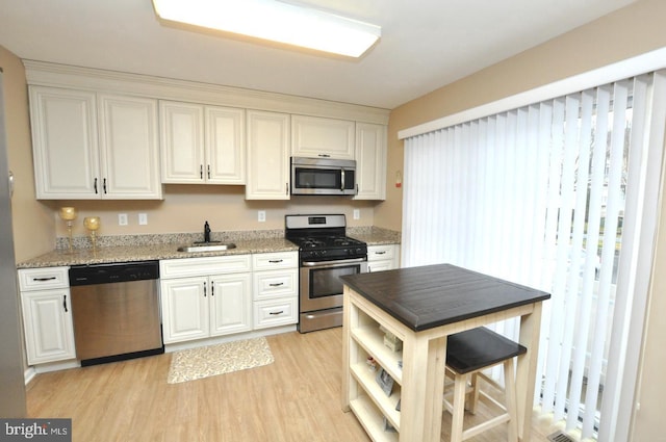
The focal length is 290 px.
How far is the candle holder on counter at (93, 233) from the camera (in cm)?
258.0
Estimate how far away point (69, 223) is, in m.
2.522
